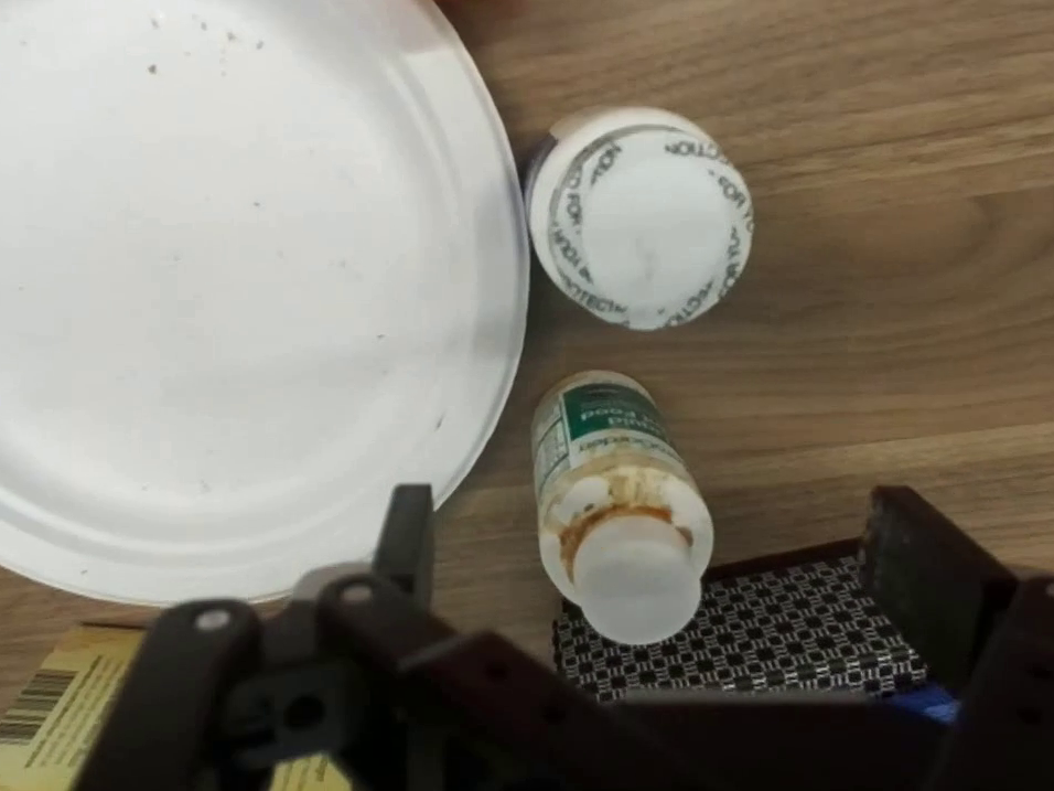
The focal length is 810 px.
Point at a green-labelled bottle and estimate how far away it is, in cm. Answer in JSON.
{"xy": [634, 476], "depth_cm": 18.9}
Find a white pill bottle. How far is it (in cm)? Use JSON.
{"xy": [648, 222], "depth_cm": 15.8}
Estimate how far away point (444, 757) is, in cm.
9.7
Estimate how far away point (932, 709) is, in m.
0.216
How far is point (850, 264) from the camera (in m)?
0.246
